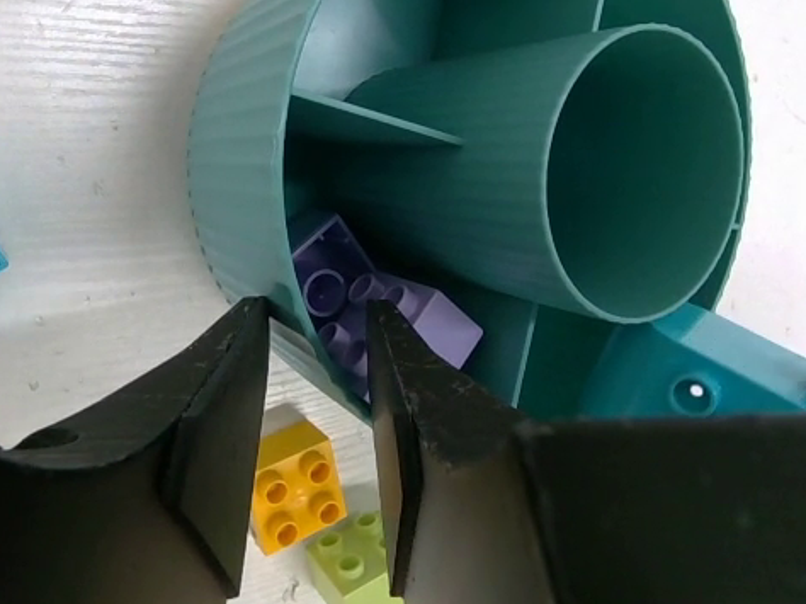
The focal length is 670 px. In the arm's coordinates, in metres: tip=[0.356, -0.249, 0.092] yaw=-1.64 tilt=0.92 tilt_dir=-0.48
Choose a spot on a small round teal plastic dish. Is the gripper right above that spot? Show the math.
Small round teal plastic dish: pixel (400, 82)
Spot straight below the gripper: (213, 275)
Gap right in the image ≈ 0.038 m
Gap up in the image ≈ 0.057 m
Image right, in the arm's axes = (cos(yaw), sin(yaw)) = (cos(-1.64), sin(-1.64)) = (-0.069, -0.998)
Image up, in the arm's axes = (-sin(yaw), cos(yaw)) = (0.998, -0.069)
Move = gap right * image right + gap up * image up = 0.038 * (-0.069, -0.998) + 0.057 * (0.998, -0.069) = (0.054, -0.042) m
Goal = tip + move = (0.356, -0.249) + (0.054, -0.042) = (0.410, -0.291) m
Length of the move = sqrt(0.054^2 + (-0.042)^2) = 0.068 m
Lined up (within 0.02 m)? 0.068 >= 0.02, so no
